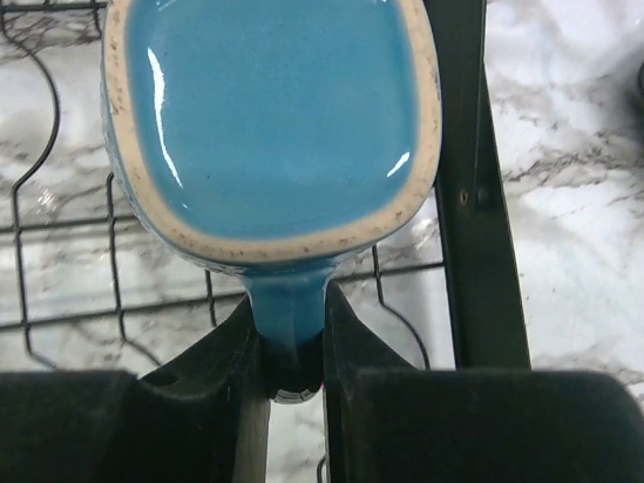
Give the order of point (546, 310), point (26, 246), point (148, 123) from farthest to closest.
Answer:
point (546, 310) → point (26, 246) → point (148, 123)

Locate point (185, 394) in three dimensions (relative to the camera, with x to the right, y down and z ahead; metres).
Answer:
(-0.019, 0.022, 0.066)

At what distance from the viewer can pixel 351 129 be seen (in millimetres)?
81

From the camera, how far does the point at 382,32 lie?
0.258 feet

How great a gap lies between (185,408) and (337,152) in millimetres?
50

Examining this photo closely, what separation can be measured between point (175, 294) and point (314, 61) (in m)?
0.15

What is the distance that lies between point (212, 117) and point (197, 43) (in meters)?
0.01

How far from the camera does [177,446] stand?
50mm

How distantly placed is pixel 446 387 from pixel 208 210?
2.18 inches

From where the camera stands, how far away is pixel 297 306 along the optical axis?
0.10 m

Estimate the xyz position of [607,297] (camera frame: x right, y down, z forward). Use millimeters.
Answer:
(151, 29, 243)

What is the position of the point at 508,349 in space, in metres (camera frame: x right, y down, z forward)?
(0.068, 0.039, 0.168)

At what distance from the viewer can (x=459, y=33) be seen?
6.66 inches

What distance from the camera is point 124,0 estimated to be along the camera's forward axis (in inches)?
3.09

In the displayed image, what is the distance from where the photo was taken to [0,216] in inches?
7.74

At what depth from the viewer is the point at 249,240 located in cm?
7.9

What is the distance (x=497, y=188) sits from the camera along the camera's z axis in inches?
6.45

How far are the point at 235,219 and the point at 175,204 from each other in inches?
0.41

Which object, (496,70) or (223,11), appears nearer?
(223,11)

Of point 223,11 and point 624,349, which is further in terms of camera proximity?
point 624,349

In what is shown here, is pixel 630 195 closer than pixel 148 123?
No

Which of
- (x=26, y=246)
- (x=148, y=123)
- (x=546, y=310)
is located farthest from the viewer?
(x=546, y=310)

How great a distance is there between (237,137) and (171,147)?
1.1cm
